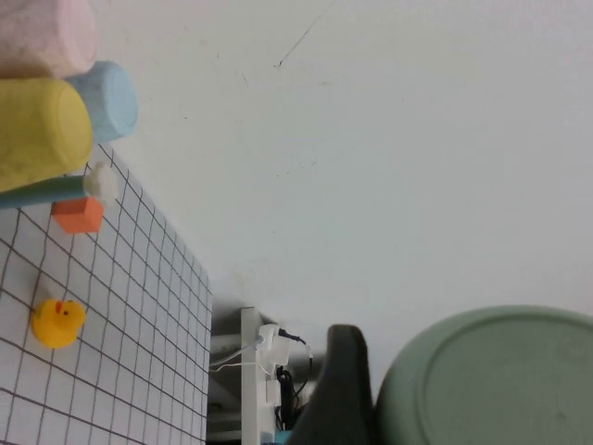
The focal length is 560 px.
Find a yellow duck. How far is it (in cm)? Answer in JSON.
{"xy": [58, 321], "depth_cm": 57.4}
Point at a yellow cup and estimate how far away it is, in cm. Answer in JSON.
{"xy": [37, 130], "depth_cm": 35.1}
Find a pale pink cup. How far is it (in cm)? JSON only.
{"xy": [46, 31], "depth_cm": 38.0}
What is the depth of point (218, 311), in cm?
125.8
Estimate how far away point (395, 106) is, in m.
0.721
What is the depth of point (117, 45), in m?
0.637
